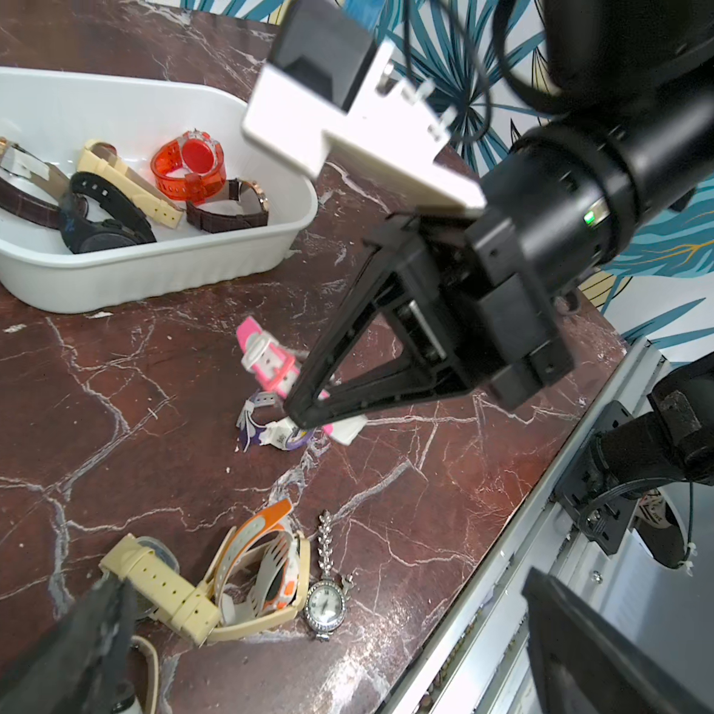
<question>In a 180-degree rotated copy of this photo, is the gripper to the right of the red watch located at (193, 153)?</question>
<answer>No</answer>
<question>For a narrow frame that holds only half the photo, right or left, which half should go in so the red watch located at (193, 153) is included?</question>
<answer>Left</answer>
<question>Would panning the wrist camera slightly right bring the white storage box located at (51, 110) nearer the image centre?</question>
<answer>No</answer>
